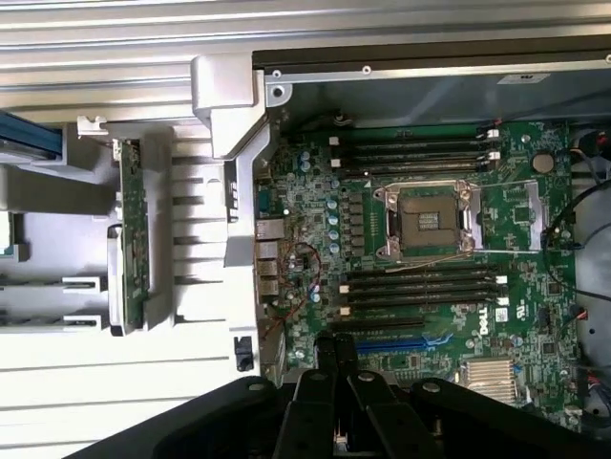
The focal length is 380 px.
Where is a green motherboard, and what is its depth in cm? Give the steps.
Position in the image: (380, 244)
Edges: (274, 284), (548, 275)
Span in pixels = √((548 − 274)² + (284 − 275)²) = 274 px
True span ≈ 26.4 cm
Distance = focal length × true span / span in pixels = 380 × 26.4 / 274 = 36.6 cm
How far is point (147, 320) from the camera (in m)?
0.336
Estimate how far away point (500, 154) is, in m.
0.357
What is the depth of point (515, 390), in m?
0.358
